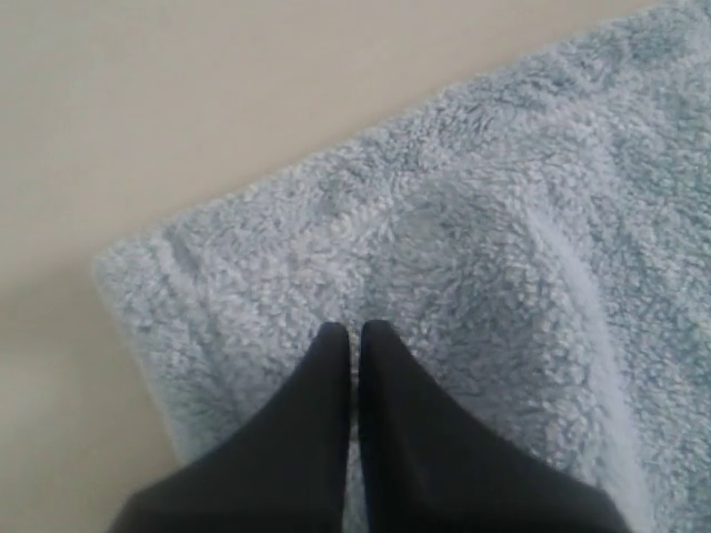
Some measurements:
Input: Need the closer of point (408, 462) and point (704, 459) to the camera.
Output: Between point (704, 459) and point (408, 462), the nearer to the camera turns out to be point (408, 462).
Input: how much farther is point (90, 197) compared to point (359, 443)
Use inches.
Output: How much farther point (90, 197) is than point (359, 443) from the camera: 0.8 in.
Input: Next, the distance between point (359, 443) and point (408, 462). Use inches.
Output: Point (359, 443) and point (408, 462) sit about 2.2 in from each other.
